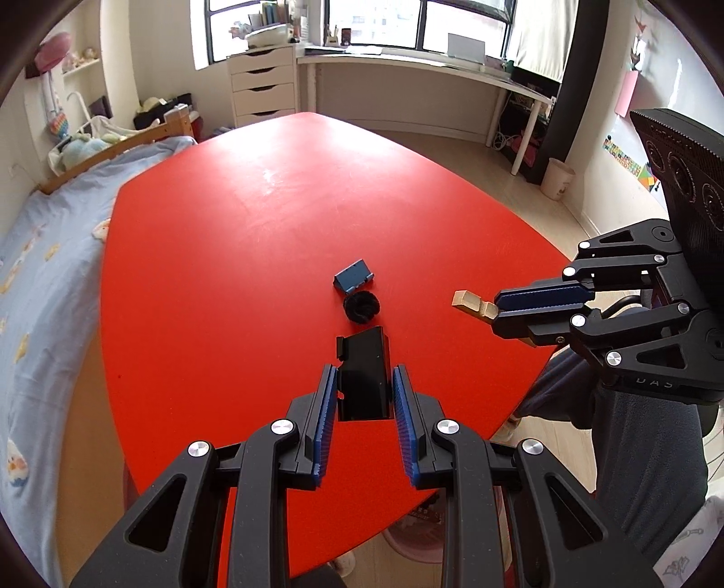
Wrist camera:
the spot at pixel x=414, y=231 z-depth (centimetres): 30
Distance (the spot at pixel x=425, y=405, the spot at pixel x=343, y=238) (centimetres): 23
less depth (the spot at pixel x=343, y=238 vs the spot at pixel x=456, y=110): spot at pixel x=343, y=238
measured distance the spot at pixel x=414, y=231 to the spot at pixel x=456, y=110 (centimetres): 196
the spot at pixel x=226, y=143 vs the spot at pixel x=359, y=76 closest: spot at pixel x=226, y=143
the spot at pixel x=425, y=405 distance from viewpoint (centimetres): 9
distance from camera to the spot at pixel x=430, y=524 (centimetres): 45
